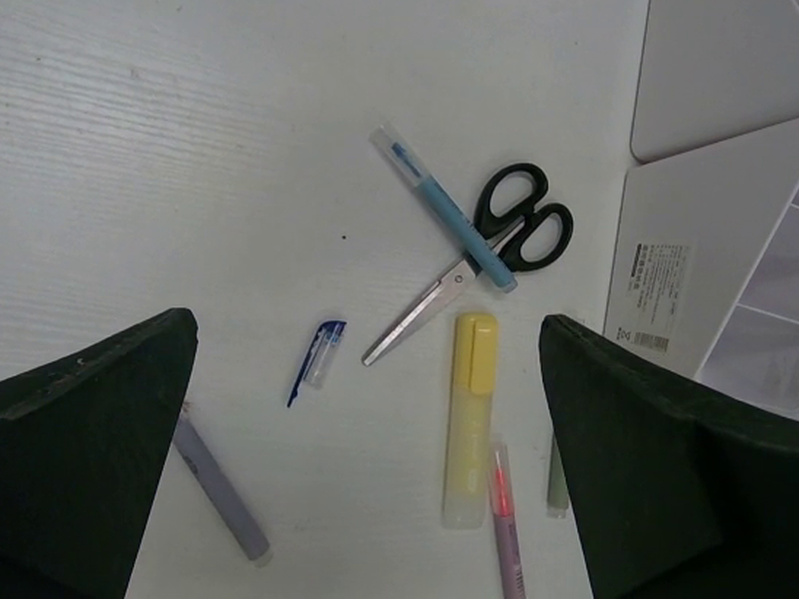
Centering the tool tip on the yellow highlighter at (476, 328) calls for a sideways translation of 5.5 centimetres to the right.
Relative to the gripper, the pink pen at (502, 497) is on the right.
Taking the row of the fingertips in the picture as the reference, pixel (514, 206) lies above it.
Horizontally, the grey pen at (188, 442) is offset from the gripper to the left.
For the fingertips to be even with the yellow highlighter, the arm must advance 8.9 centimetres.
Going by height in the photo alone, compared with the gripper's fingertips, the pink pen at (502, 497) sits lower.
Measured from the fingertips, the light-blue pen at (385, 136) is 18.8 centimetres away.
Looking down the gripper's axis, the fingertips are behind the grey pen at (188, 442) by 1.9 centimetres.
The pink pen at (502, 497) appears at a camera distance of 32.6 centimetres.
